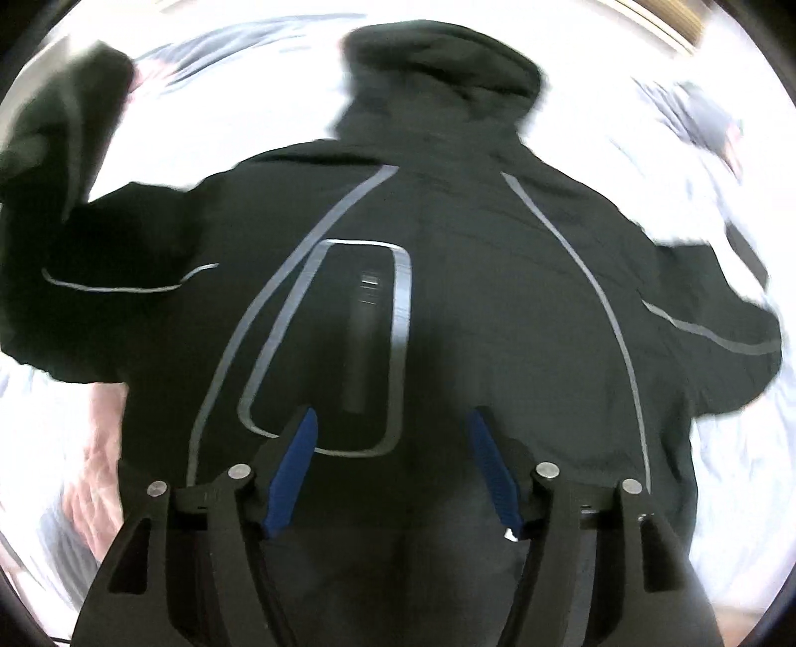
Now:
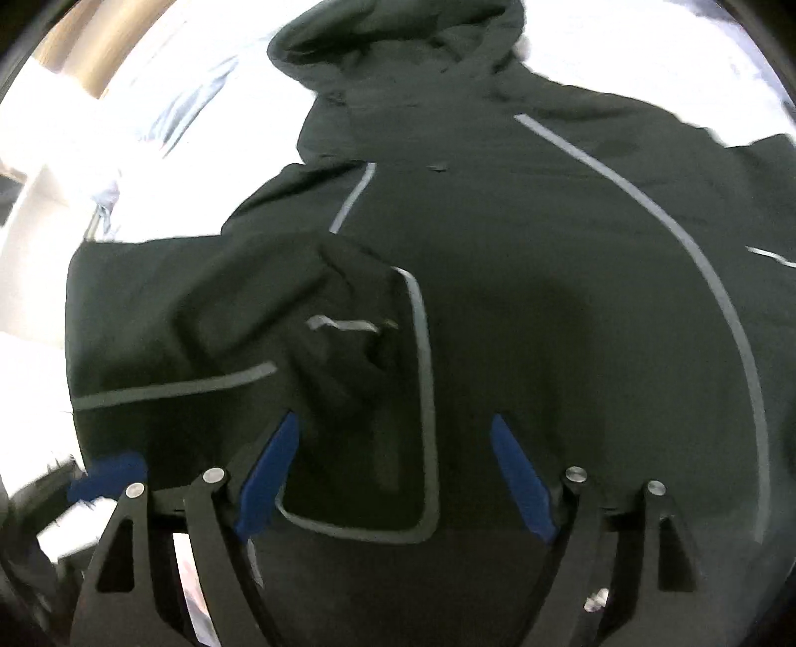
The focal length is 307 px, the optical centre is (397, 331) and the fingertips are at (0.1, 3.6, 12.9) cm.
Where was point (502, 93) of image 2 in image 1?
[499, 152]
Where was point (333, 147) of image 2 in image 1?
[361, 140]
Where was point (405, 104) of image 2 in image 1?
[427, 132]
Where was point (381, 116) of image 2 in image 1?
[406, 133]
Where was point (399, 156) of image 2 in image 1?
[412, 169]
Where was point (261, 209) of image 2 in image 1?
[283, 164]
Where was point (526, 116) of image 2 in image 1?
[510, 176]
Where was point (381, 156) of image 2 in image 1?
[398, 163]
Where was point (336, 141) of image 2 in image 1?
[365, 137]
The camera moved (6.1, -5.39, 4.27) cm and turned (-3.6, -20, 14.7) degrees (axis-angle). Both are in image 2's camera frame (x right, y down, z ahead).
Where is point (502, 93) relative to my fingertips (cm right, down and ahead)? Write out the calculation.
Same point in image 1: (499, 152)
Lens distortion: too large to triangulate
Depth by eye ~ 18.3 cm
Right of the camera ~ 8.6 cm
Down from the camera ~ -19.4 cm
From the fingertips = (right, down, depth) - fingertips = (8.6, -19.4, 18.3) - (0.1, 3.6, 12.9) = (8.5, -23.0, 5.4) cm
Would closing now pinch that exact spot? no
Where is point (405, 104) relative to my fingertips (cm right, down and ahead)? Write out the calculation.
Same point in image 1: (427, 132)
Lens distortion: too large to triangulate
Depth by eye ~ 20.8 cm
Right of the camera ~ 0.7 cm
Down from the camera ~ -19.3 cm
From the fingertips = (right, down, depth) - fingertips = (0.7, -19.3, 20.8) - (0.1, 3.6, 12.9) = (0.6, -22.9, 7.9) cm
Would closing now pinch that exact spot? no
